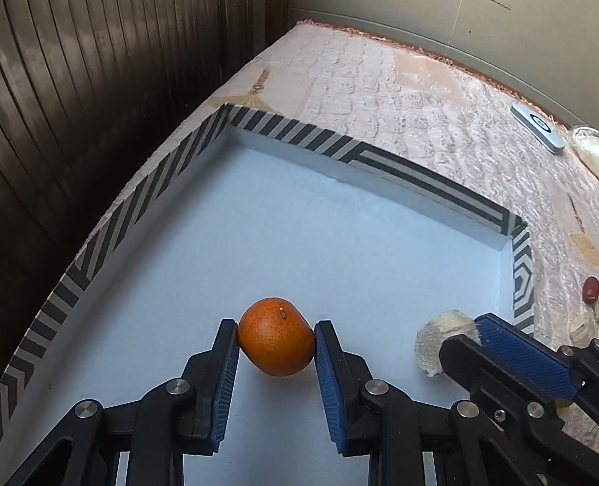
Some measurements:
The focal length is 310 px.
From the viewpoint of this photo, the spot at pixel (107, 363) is 12.5 cm away.
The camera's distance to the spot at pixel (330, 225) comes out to 18.8 cm.
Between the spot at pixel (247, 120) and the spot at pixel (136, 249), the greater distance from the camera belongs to the spot at pixel (247, 120).
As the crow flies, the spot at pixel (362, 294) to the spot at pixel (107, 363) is 14.1 cm.
